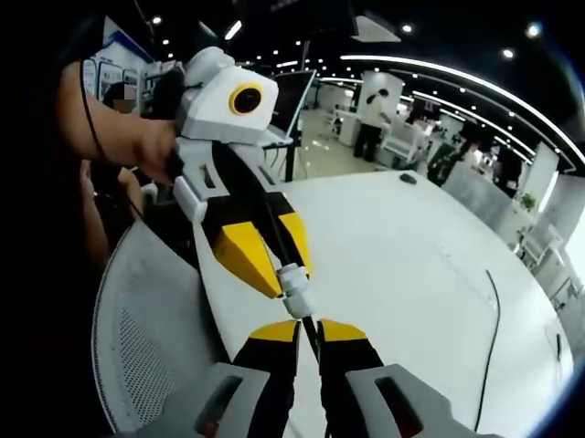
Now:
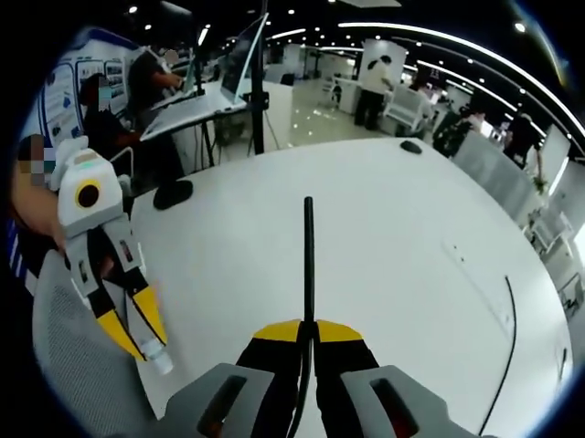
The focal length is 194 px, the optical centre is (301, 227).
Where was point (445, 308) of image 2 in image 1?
[439, 285]
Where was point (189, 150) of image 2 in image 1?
hidden
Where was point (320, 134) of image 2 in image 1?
[321, 165]
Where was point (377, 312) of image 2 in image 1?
[395, 283]
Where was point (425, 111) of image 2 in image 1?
[419, 143]
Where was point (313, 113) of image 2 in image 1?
[313, 144]
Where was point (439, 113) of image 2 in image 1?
[433, 143]
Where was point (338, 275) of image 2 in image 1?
[368, 261]
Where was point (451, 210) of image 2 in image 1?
[439, 225]
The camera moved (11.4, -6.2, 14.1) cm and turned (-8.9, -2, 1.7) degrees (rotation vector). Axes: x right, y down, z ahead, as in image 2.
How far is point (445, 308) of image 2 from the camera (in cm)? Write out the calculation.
Match in image 1: (439, 285)
Lens distortion: too large to triangulate
Estimated depth ≈ 23.8 cm
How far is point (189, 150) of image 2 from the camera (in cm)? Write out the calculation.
Match in image 1: hidden, so can't triangulate
Estimated depth ≈ 129.3 cm
